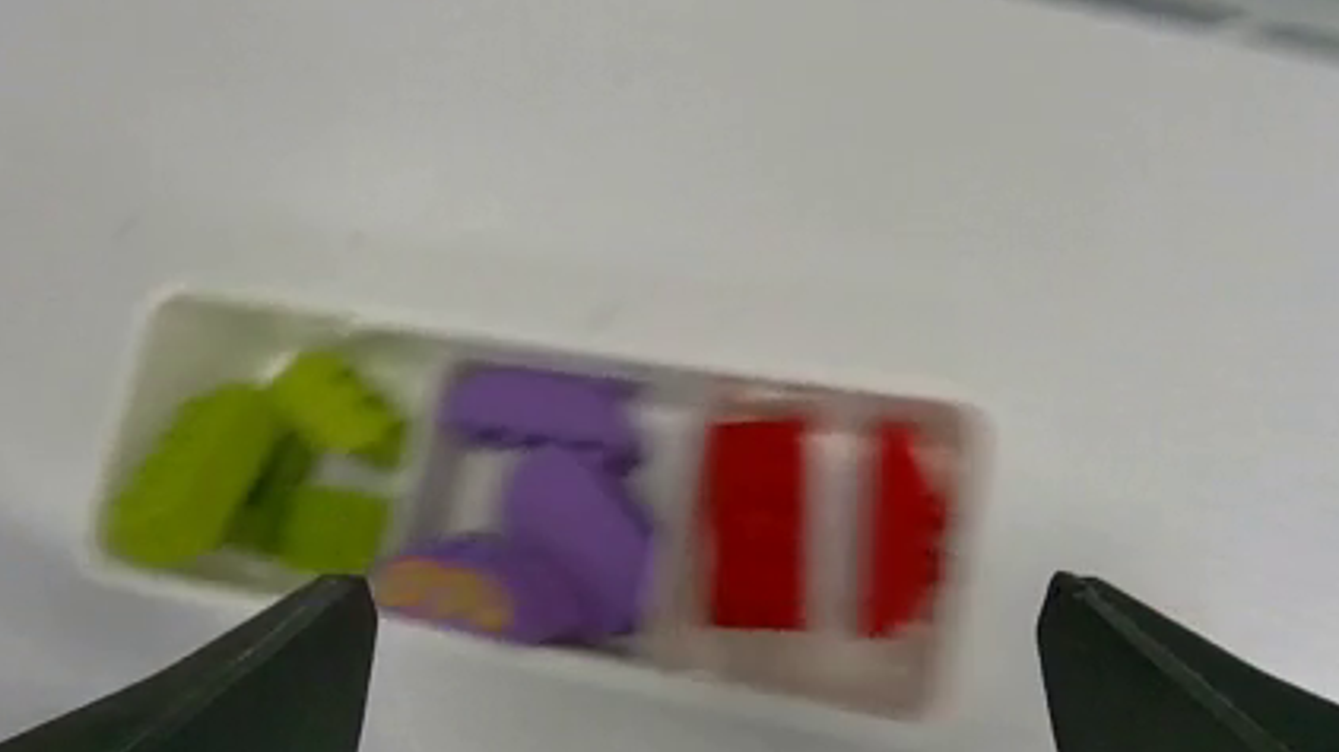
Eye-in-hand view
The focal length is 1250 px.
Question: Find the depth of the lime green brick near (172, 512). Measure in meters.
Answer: 0.377

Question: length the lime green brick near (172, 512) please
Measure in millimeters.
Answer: 66

